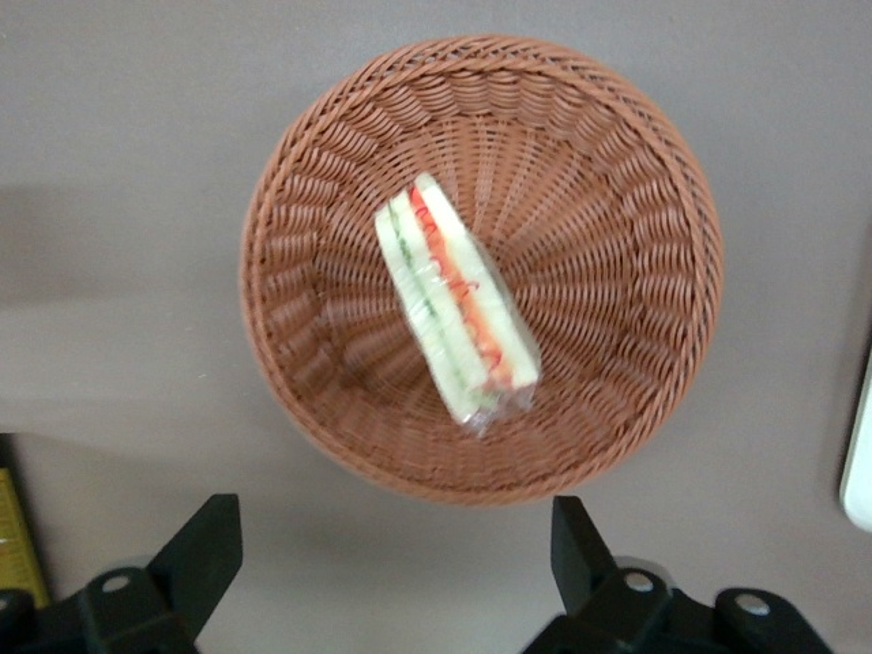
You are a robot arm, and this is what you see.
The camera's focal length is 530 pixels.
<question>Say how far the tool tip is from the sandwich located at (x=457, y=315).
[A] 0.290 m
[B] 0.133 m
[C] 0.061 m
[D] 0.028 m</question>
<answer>B</answer>
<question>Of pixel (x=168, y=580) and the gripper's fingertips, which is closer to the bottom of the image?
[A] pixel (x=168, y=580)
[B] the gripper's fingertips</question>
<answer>A</answer>
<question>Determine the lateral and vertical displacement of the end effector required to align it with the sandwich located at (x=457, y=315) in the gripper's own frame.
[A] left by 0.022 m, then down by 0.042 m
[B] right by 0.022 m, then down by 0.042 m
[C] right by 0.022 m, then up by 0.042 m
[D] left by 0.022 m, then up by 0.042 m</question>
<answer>C</answer>
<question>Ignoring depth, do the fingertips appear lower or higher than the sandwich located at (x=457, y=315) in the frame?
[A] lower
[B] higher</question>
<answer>A</answer>
